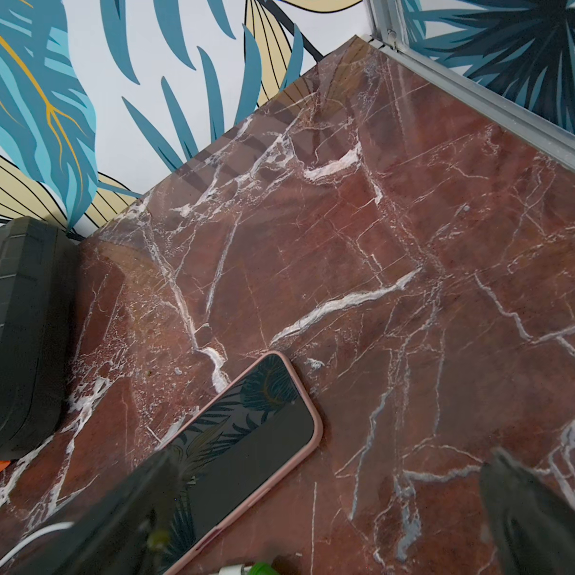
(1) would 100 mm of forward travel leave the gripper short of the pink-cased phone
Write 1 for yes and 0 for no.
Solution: 0
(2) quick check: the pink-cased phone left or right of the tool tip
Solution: Left
